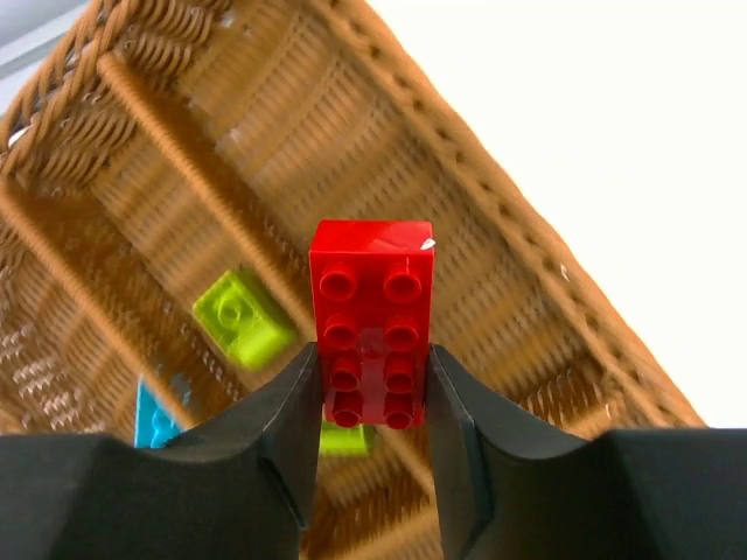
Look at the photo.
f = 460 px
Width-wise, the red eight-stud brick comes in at 1.2 in.
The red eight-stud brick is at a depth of 4.7 in.
